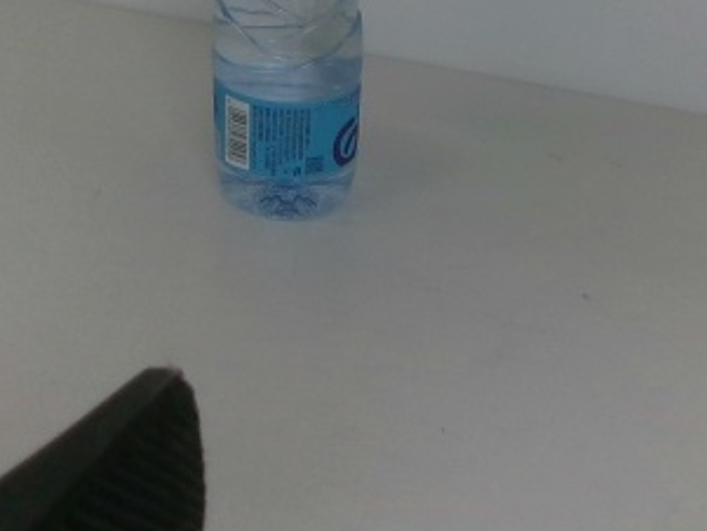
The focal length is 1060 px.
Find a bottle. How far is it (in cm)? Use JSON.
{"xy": [287, 24], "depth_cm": 43.7}
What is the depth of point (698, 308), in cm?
45.8
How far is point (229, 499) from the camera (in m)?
0.333
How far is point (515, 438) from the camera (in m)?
0.373
